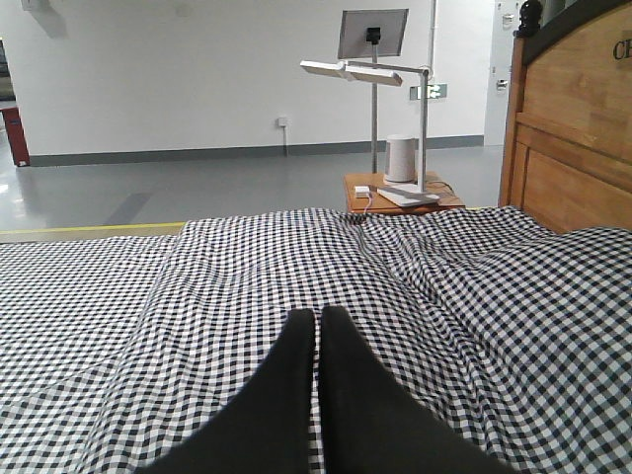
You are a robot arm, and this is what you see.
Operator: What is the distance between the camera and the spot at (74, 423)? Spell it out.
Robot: seventy-seven centimetres
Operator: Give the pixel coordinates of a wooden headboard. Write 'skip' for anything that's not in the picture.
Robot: (573, 138)
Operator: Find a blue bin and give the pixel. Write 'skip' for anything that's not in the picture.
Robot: skip
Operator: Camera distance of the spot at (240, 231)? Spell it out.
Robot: one hundred thirty-three centimetres
